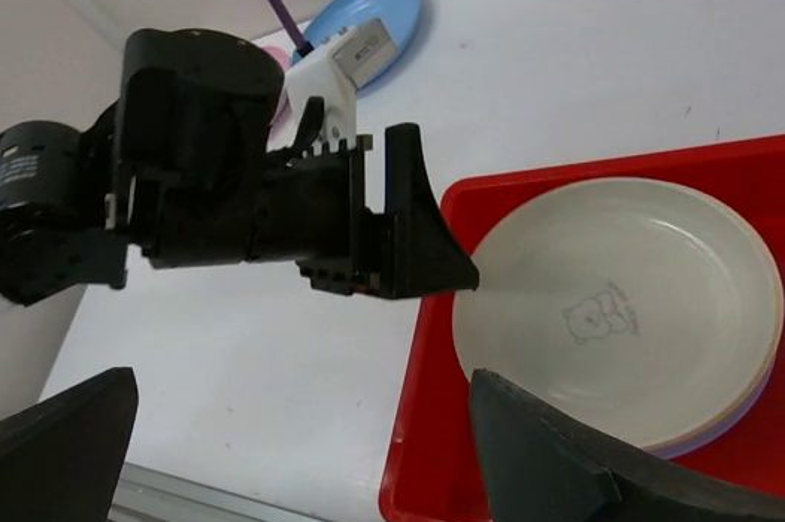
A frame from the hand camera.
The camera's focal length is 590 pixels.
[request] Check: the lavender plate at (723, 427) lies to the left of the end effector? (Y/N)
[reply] N.
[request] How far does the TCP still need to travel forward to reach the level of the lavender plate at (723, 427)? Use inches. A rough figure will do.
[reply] 4 inches.
